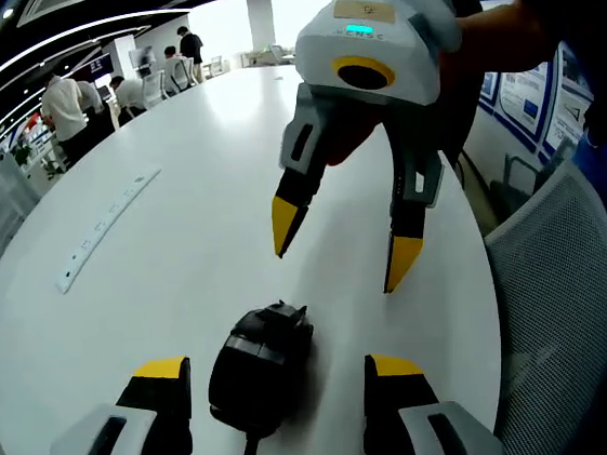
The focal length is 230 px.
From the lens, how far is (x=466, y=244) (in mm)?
244

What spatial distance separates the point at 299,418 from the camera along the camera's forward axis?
132mm

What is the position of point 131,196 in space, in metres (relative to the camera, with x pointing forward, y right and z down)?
(0.329, -0.308, -0.064)

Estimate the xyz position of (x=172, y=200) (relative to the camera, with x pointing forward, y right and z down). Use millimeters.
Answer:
(310, -198, -45)

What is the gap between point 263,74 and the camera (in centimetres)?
105.4

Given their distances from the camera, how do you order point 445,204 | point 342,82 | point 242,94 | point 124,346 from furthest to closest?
point 242,94 > point 445,204 > point 124,346 > point 342,82

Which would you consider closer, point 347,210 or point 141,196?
point 347,210

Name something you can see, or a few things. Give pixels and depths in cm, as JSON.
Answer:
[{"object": "tape measure", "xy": [262, 363], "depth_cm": 10.4}]

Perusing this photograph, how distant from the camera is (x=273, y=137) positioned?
0.434m

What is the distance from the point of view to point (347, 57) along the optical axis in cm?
7.7

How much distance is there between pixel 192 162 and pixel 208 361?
0.352 metres

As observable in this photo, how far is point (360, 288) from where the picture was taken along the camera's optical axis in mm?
211

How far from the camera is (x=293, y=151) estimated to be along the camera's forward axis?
0.536 ft

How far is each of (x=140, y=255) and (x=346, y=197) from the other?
0.282 m

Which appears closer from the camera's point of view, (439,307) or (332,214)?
(439,307)

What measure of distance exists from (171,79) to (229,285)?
10.392ft

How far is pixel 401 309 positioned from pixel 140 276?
0.952 feet

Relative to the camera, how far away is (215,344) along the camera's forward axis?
0.568 ft
